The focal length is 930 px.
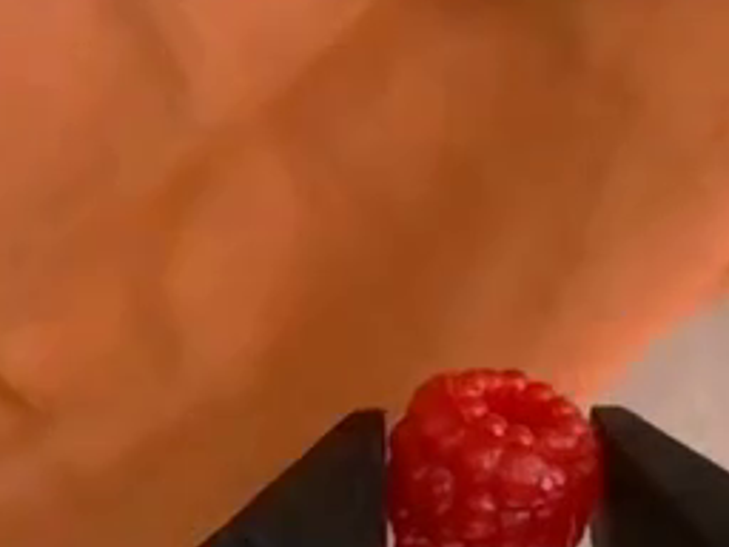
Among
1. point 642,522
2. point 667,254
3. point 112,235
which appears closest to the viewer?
point 642,522

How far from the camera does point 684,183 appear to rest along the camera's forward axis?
0.395ft

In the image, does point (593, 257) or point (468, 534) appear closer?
point (468, 534)

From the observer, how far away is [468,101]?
5.28 inches

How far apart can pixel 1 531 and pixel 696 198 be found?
0.12m

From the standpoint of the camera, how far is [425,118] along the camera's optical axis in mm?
136

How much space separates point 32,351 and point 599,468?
92 millimetres

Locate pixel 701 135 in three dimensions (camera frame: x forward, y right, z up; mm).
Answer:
(120, 44, 18)

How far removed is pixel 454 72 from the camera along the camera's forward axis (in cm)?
13.5

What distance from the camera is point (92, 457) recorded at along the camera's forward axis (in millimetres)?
146

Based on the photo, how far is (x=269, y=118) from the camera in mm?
138

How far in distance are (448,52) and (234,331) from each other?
0.05m

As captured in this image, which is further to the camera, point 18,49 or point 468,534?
point 18,49

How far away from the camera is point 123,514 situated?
144 mm

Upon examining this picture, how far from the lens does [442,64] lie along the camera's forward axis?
0.14 m

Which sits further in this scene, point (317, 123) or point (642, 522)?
point (317, 123)

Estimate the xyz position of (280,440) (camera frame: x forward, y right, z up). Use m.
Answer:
(0.138, -0.012, -0.025)

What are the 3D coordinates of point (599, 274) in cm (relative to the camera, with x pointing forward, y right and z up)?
(12.4, 3.2, 0.0)

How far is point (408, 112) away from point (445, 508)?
65 millimetres

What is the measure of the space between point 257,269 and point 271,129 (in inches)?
0.83

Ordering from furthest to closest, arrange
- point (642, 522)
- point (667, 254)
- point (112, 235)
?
point (112, 235)
point (667, 254)
point (642, 522)

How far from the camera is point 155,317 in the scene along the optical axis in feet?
0.47
